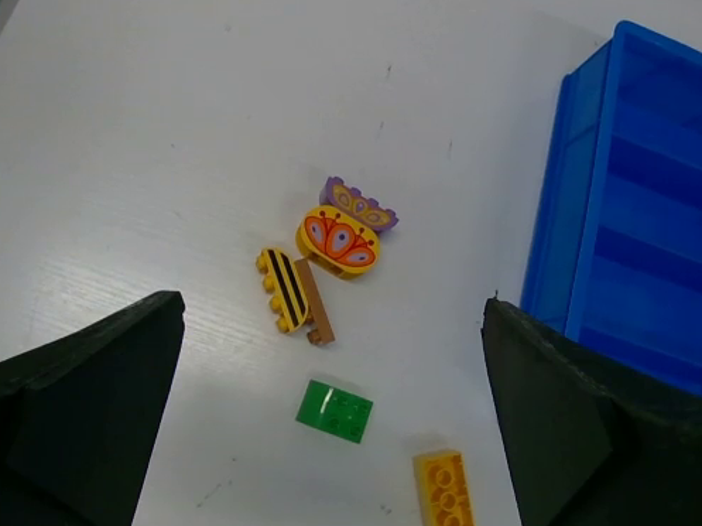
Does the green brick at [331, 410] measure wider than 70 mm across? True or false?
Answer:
false
